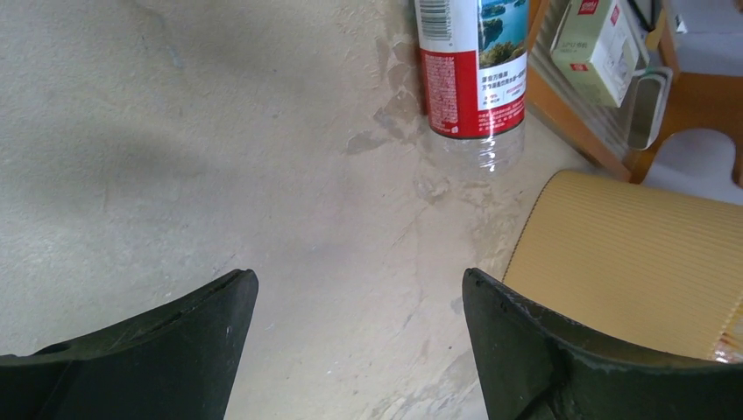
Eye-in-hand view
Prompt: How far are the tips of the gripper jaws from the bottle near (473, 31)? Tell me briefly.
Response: About 14.2 centimetres straight-line.

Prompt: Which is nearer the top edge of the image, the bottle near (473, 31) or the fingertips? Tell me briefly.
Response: The bottle near (473, 31) is closer to the top edge than the fingertips.

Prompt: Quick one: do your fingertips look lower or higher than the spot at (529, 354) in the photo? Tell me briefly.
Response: In the photo, the fingertips appear higher than the spot at (529, 354).

